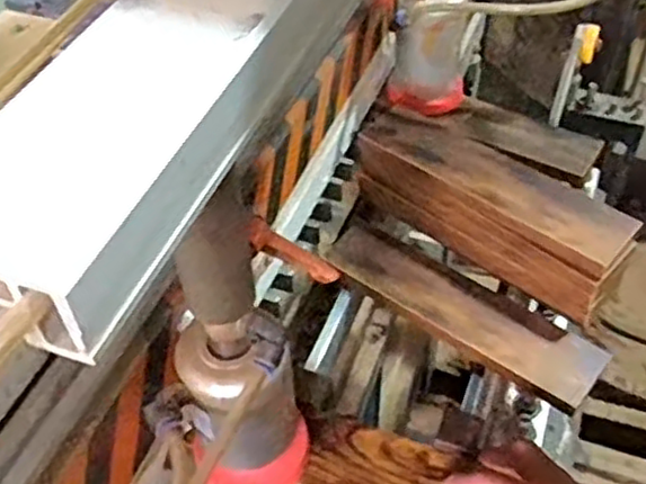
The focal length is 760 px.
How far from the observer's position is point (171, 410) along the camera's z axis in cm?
43.3

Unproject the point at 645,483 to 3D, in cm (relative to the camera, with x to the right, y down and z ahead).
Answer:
(55.0, 41.3, 126.9)

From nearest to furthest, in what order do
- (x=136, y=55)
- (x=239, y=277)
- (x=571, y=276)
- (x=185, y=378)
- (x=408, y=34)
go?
1. (x=136, y=55)
2. (x=239, y=277)
3. (x=185, y=378)
4. (x=571, y=276)
5. (x=408, y=34)

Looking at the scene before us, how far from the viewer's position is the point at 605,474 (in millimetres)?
1284

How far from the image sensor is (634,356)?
1787mm

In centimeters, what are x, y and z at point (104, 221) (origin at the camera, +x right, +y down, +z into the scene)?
(-6.8, -0.6, 23.6)

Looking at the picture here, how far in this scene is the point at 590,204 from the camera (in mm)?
614

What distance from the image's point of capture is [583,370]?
583mm

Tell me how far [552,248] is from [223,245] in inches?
13.25

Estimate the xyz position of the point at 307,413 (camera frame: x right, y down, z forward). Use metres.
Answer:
(-0.012, 0.128, 0.562)

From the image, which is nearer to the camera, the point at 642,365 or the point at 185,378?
the point at 185,378

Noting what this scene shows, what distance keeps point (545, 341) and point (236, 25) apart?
0.400m

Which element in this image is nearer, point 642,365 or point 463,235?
point 463,235

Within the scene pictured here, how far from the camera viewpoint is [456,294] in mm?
640

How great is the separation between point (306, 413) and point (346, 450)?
4.1 centimetres

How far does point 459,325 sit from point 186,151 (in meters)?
0.404

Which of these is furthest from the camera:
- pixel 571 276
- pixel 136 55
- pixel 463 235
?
pixel 463 235

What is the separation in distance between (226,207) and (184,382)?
0.446 feet

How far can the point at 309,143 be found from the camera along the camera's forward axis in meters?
0.665

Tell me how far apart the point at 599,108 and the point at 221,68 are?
81.4 cm

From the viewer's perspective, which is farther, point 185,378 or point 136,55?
point 185,378

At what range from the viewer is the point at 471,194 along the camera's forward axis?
0.639 meters

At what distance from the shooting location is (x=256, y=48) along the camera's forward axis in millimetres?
293
